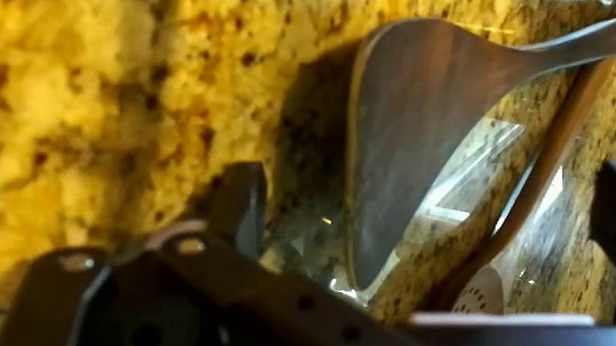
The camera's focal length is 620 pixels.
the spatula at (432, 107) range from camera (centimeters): 20.1
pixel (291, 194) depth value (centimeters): 17.5
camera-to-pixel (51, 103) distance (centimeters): 11.3
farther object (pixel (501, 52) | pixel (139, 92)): pixel (501, 52)
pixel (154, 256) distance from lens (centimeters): 12.0
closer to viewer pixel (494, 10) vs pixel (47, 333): pixel (47, 333)
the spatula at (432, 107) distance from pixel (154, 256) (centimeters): 11.4
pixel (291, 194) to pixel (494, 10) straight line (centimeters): 12.7
